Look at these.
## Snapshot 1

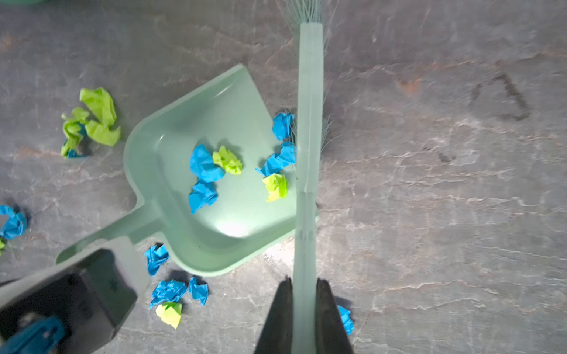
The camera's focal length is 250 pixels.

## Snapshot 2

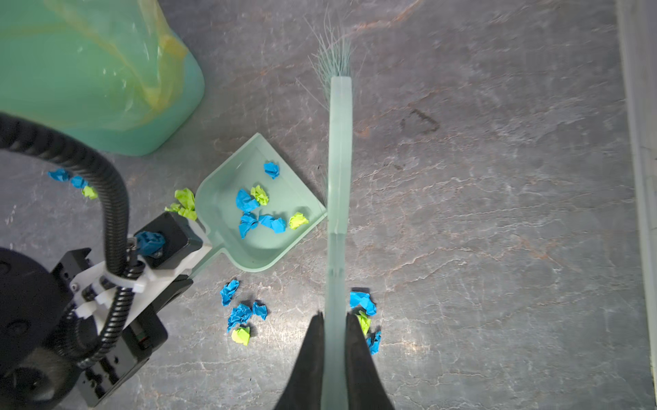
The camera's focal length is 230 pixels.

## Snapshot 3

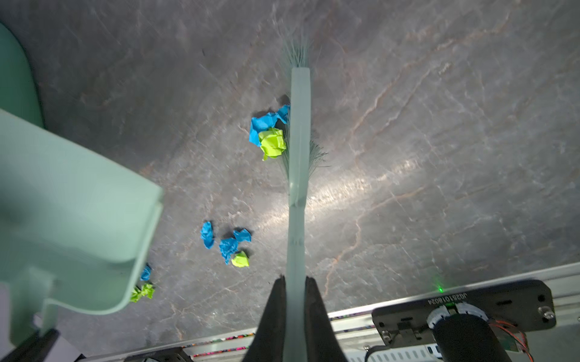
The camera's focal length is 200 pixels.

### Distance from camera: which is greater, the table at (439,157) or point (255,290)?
point (255,290)

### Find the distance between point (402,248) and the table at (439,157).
10.9 cm

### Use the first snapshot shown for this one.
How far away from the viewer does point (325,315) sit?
7.8 cm

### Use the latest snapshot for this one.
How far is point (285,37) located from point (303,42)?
1.7 cm

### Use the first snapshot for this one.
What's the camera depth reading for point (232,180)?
24.1 cm

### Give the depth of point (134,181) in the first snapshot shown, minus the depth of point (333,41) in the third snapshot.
3.8 cm

